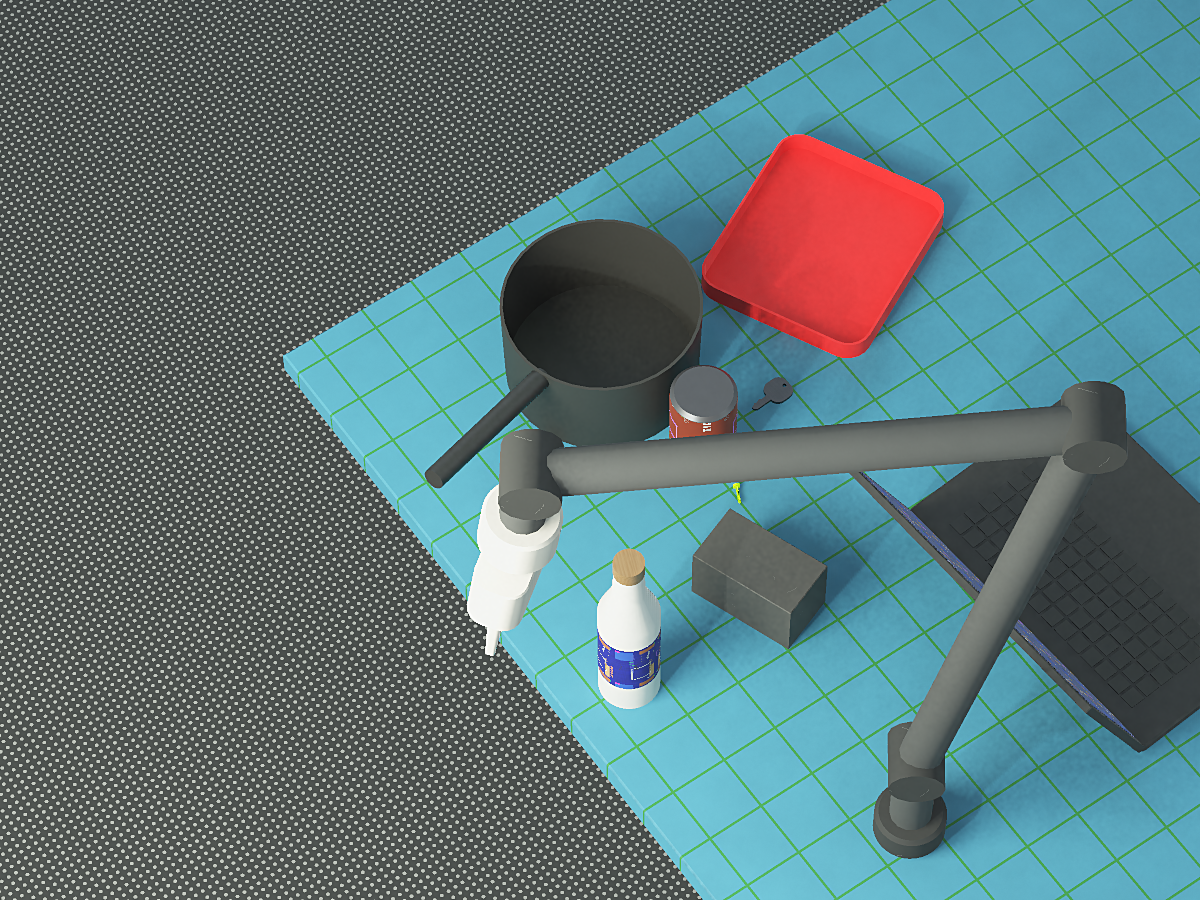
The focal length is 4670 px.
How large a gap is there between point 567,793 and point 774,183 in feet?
2.88

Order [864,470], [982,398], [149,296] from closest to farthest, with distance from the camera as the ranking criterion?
[864,470] → [982,398] → [149,296]

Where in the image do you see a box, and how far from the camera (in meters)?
(759,578), 4.466 meters

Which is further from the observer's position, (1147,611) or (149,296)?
(149,296)

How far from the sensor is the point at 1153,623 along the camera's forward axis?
450.6cm

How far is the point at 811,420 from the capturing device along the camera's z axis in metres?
4.64

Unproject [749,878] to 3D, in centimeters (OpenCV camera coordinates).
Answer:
(14.0, 40.2, 438.2)

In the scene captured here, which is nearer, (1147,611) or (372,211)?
(1147,611)

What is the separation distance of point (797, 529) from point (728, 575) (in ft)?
0.45

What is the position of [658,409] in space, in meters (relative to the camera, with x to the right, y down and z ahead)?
(0.058, -0.040, 4.592)

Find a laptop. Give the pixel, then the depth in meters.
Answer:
(1093,586), 4.526 meters

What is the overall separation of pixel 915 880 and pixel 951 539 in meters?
0.36

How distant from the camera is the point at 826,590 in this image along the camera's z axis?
454.1 centimetres

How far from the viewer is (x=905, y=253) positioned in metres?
4.74

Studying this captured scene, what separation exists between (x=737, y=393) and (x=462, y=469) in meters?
0.29

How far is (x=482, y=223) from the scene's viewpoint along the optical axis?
18.753 ft

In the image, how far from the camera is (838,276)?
15.500 ft

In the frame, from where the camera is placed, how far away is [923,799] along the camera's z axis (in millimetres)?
4294

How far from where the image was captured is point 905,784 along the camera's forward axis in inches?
168.07
